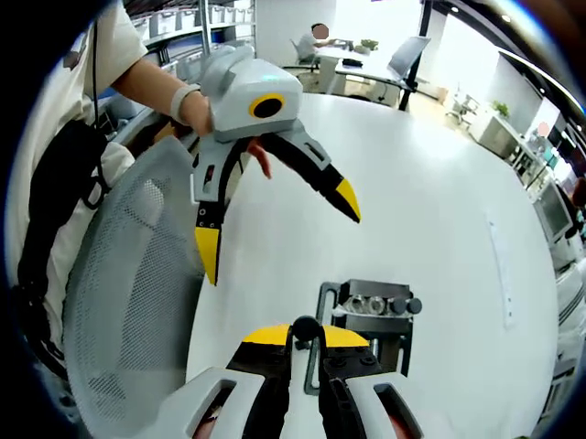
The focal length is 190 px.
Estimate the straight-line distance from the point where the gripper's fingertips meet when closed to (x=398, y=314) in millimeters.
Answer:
113

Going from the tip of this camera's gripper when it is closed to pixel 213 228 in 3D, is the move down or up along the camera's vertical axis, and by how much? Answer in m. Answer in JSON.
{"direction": "up", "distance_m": 0.066}

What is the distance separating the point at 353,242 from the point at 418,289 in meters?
0.127

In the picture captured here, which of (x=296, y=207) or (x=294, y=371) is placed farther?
(x=296, y=207)

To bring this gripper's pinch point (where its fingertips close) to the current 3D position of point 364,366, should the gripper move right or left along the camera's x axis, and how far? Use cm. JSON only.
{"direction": "right", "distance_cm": 2.1}

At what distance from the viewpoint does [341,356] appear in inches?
2.82

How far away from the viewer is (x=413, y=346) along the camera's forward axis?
8.13 inches

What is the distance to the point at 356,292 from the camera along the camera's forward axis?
0.204m

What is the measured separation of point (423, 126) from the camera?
0.515 meters

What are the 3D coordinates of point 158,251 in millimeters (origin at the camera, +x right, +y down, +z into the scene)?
(-209, 26, 227)

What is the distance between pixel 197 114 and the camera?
0.157 m

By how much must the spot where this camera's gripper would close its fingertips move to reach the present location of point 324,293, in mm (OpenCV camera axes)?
(24, 15, 116)

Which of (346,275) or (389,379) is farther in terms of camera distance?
(346,275)

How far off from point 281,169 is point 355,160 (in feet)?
0.515

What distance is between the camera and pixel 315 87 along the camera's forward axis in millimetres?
2384

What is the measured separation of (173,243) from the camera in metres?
0.252

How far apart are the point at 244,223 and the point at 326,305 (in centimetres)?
17.2

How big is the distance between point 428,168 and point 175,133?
1.677 m

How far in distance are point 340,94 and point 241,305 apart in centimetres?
284.7

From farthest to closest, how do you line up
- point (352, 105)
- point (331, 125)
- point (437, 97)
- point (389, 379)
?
point (437, 97) > point (352, 105) > point (331, 125) > point (389, 379)

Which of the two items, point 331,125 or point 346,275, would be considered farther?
point 331,125

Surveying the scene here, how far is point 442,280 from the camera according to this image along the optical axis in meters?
0.254

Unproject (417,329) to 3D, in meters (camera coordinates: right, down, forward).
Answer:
(0.163, 0.137, 0.218)

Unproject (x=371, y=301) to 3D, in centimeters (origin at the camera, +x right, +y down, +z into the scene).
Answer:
(7.4, 7.4, 19.3)

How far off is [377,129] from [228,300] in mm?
539

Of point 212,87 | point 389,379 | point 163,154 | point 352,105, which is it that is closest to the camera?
point 389,379

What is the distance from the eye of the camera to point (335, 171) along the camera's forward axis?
0.194m
